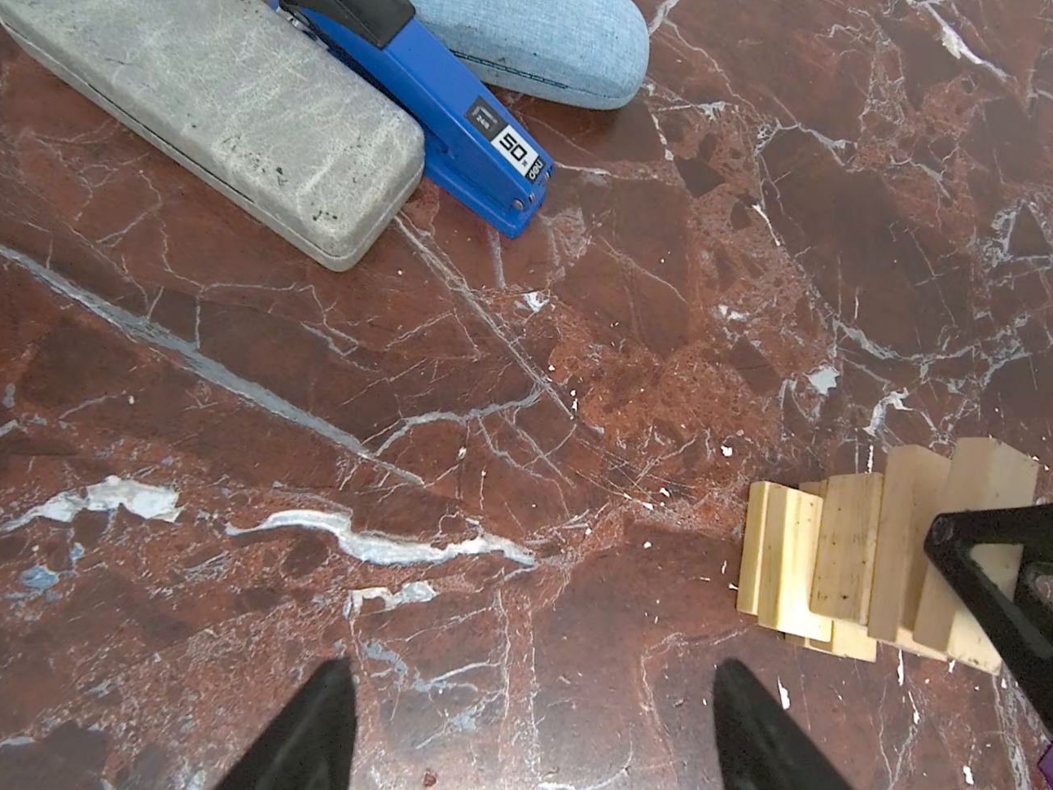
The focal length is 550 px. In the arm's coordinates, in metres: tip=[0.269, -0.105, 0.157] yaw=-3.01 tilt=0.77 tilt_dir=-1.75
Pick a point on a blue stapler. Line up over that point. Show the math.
Blue stapler: pixel (487, 162)
Going straight down, the gripper lands at: (434, 603)
Error right in the picture ≈ 0.010 m
Error up in the picture ≈ 0.176 m
Picture right, in the arm's axes = (cos(yaw), sin(yaw)) = (cos(-3.01), sin(-3.01)) = (-0.991, -0.131)
Picture up, in the arm's axes = (-sin(yaw), cos(yaw)) = (0.131, -0.991)
Move = error right × picture right + error up × picture up = 0.010 × (-0.991, -0.131) + 0.176 × (0.131, -0.991) = (0.013, -0.176) m
New position = tip + move = (0.269, -0.105) + (0.013, -0.176) = (0.282, -0.281) m
Length of the move = √(0.013² + (-0.176)²) = 0.176 m
Lined up before moving (within 0.02 m)? 0.176 ≥ 0.02, so no
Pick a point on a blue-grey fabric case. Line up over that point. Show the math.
Blue-grey fabric case: pixel (546, 32)
Going straight down, the gripper lands at: (434, 603)
Error right in the picture ≈ 0.037 m
Error up in the picture ≈ 0.245 m
Picture right, in the arm's axes = (cos(yaw), sin(yaw)) = (cos(-3.01), sin(-3.01)) = (-0.991, -0.131)
Picture up, in the arm's axes = (-sin(yaw), cos(yaw)) = (0.131, -0.991)
Move = error right × picture right + error up × picture up = 0.037 × (-0.991, -0.131) + 0.245 × (0.131, -0.991) = (-0.005, -0.248) m
New position = tip + move = (0.269, -0.105) + (-0.005, -0.248) = (0.264, -0.353) m
Length of the move = √((-0.005)² + (-0.248)²) = 0.248 m
Lined up before moving (within 0.02 m)? 0.248 ≥ 0.02, so no
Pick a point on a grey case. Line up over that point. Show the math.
Grey case: pixel (117, 6)
Going straight down, the gripper lands at: (434, 603)
Error right in the picture ≈ -0.136 m
Error up in the picture ≈ 0.213 m
Picture right, in the arm's axes = (cos(yaw), sin(yaw)) = (cos(-3.01), sin(-3.01)) = (-0.991, -0.131)
Picture up, in the arm's axes = (-sin(yaw), cos(yaw)) = (0.131, -0.991)
Move = error right × picture right + error up × picture up = -0.136 × (-0.991, -0.131) + 0.213 × (0.131, -0.991) = (0.163, -0.193) m
New position = tip + move = (0.269, -0.105) + (0.163, -0.193) = (0.432, -0.298) m
Length of the move = √(0.163² + (-0.193)²) = 0.253 m
Lined up before moving (within 0.02 m)? 0.253 ≥ 0.02, so no
